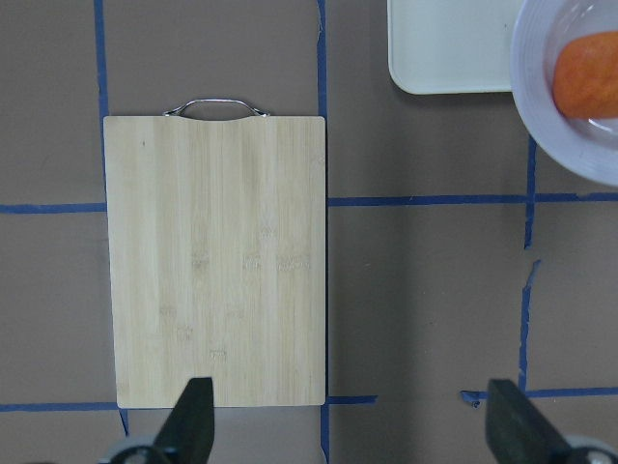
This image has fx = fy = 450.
To line the tool tip up with the orange, do you move up or down in the image?

Up

Tell me which way, left or right, the TCP should go for the orange.

Right

How far ahead of the fingertips, along the gripper's axis, is the orange in mm? Roughly is fine.

Roughly 204 mm

